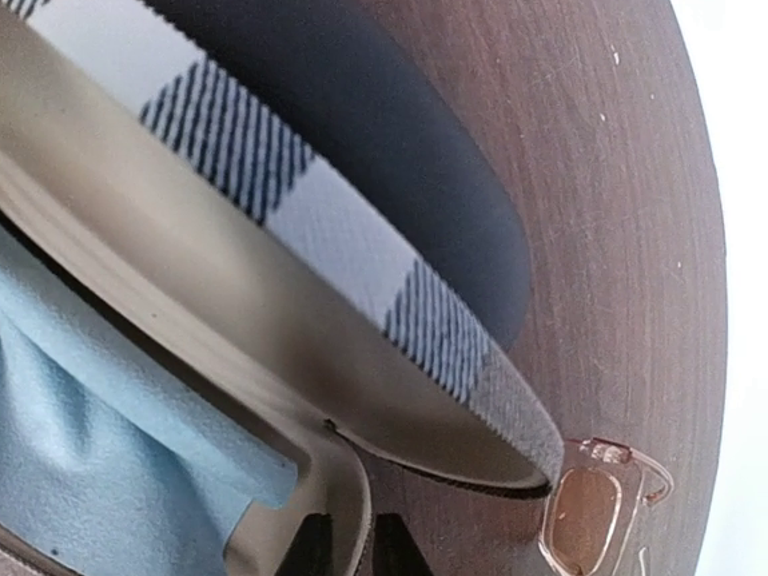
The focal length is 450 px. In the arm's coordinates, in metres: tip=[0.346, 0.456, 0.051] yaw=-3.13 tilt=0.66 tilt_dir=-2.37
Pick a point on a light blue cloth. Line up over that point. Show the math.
Light blue cloth: pixel (66, 432)
Where the gripper would land: (331, 513)
Gap right in the picture ≈ -0.059 m
Gap up in the picture ≈ 0.027 m
Picture right, in the arm's axes = (cos(yaw), sin(yaw)) = (cos(-3.13), sin(-3.13)) = (-1.000, -0.012)
Picture up, in the arm's axes = (-sin(yaw), cos(yaw)) = (0.012, -1.000)
Move = gap right × picture right + gap up × picture up = -0.059 × (-1.000, -0.012) + 0.027 × (0.012, -1.000) = (0.059, -0.026) m
Target = tip + move = (0.346, 0.456) + (0.059, -0.026) = (0.405, 0.430) m
Distance to move = √(0.059² + (-0.026)²) = 0.064 m
Lined up already (within 0.02 m)? 0.064 ≥ 0.02, so no
